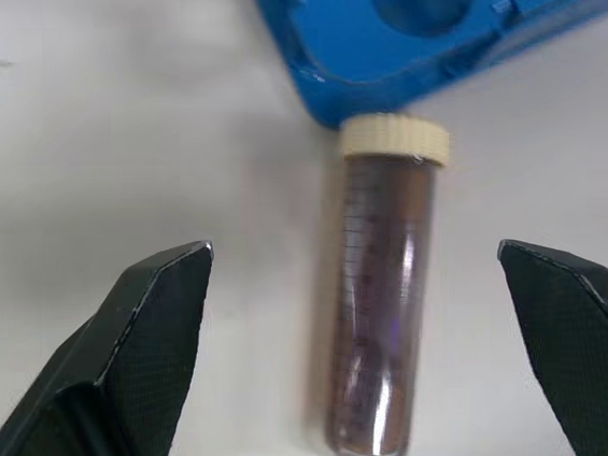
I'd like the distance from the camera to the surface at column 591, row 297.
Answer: 67 millimeters.
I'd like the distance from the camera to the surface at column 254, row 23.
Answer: 160 millimeters.
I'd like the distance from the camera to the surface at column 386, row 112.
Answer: 156 millimeters.
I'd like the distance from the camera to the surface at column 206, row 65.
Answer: 159 millimeters.
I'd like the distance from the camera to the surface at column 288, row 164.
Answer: 158 millimeters.
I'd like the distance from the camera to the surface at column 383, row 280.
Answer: 137 millimeters.
